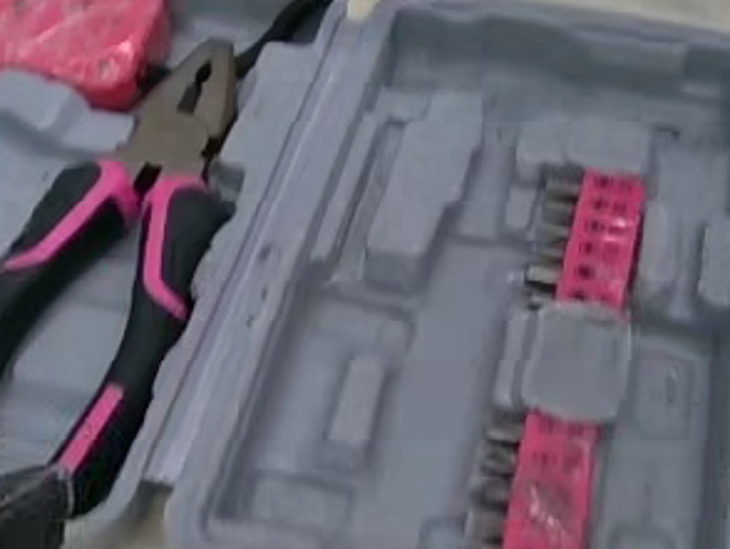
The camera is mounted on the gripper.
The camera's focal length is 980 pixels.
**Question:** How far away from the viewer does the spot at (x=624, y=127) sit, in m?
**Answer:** About 0.273 m.

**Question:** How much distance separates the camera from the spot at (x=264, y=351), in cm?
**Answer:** About 22.3 cm.

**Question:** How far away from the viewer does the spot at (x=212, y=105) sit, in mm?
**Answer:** About 283 mm.

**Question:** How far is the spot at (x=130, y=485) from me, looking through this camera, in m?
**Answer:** About 0.203 m.

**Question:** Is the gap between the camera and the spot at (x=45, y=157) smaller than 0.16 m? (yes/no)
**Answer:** No.

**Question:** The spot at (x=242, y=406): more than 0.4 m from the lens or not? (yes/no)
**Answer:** No.

